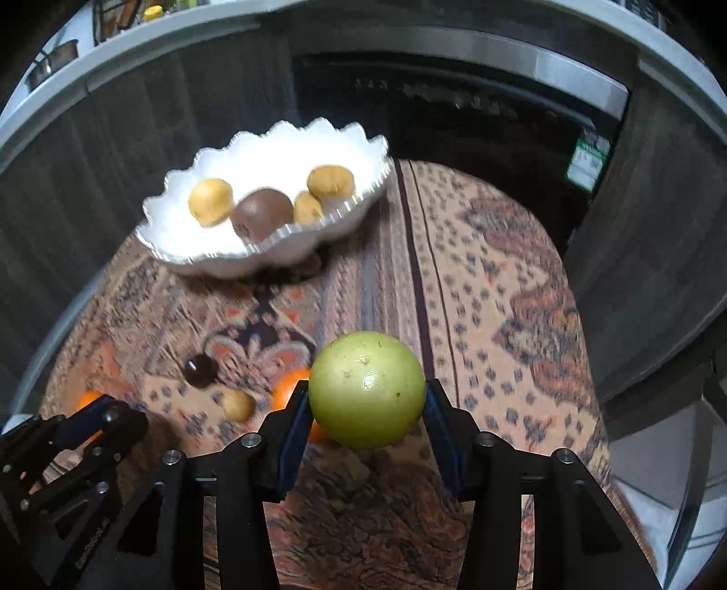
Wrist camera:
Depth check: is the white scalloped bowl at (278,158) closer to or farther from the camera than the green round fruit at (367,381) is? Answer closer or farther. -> farther
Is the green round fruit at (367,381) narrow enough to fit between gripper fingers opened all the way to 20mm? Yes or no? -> no
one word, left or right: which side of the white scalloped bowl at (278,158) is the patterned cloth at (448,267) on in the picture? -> right
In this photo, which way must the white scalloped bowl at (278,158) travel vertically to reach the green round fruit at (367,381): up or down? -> down
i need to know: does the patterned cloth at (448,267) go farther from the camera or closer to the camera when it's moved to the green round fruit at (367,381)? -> closer
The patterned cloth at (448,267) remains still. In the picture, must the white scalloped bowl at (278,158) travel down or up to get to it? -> down
